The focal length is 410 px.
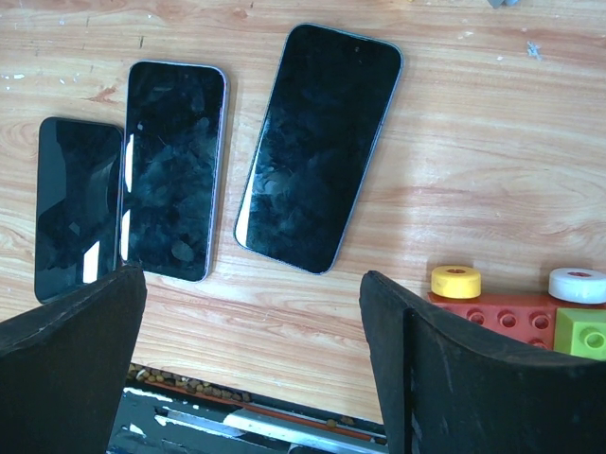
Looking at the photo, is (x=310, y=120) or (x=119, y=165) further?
(x=119, y=165)

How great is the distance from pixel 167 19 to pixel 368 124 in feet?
0.49

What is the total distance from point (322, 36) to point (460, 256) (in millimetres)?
158

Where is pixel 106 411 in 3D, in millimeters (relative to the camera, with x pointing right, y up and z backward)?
(-56, -53, -111)

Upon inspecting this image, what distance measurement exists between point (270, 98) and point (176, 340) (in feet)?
0.62

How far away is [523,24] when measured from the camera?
233mm

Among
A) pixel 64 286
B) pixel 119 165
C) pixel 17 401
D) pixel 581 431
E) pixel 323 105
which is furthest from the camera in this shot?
pixel 64 286

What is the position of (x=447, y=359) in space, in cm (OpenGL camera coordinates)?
(2.5, -2.4, -7.5)

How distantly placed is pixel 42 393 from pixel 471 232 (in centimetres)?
23.8

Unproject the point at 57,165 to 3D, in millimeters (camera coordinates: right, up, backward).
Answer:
(-182, 45, -284)

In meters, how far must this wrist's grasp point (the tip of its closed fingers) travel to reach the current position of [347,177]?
0.12

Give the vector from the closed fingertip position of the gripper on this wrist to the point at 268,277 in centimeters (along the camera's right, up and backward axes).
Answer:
(-0.5, -1.8, -13.4)

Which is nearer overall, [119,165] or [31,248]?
[119,165]

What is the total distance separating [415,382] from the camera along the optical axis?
0.09 m

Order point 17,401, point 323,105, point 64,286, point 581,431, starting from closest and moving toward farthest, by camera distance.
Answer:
1. point 581,431
2. point 17,401
3. point 323,105
4. point 64,286

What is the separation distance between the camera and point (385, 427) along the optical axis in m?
0.12

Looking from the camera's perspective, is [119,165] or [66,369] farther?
[119,165]

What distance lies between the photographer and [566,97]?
23.7cm

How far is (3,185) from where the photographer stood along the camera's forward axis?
0.30 meters

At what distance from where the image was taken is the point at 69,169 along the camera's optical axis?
11.13 inches

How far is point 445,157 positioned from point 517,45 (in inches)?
2.77

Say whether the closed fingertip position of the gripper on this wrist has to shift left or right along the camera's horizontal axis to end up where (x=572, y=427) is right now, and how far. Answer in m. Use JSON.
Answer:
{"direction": "right", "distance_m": 0.050}

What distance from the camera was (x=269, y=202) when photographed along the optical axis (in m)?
0.27

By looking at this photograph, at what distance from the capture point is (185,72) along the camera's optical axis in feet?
0.84

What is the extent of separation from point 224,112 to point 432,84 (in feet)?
0.42

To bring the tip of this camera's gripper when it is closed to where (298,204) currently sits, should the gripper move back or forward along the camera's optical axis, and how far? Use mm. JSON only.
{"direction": "forward", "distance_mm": 114}

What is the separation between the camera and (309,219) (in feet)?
0.86
